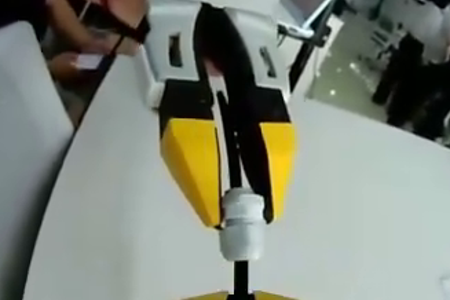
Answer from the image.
(1) Could you tell me the width of the gland, in cm? Leave out the unit.
Solution: 1.8
(2) Depth of the gland from the viewer, in cm? Leave out the unit.
Solution: 11.7
(3) What is the maximum extent of the gland, in cm? Leave out the unit.
Solution: 3.1
